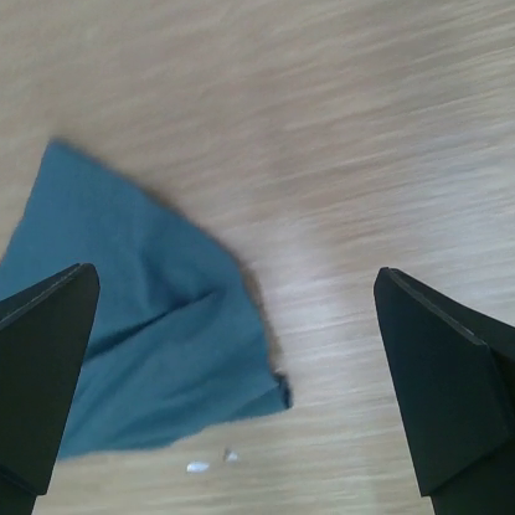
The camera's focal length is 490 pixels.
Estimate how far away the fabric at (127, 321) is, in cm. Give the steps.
Actual size ≈ 23.7 cm
Opposite edges: (45, 157), (185, 436)
Apparent size = √((185 − 45)² + (436 − 157)²) = 312 px
Depth = focal length × actual size ÷ apparent size = 490 × 23.7 ÷ 312 = 37.2 cm
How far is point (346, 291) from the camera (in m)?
0.343
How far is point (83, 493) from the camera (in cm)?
39.8
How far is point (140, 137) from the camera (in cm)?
36.3
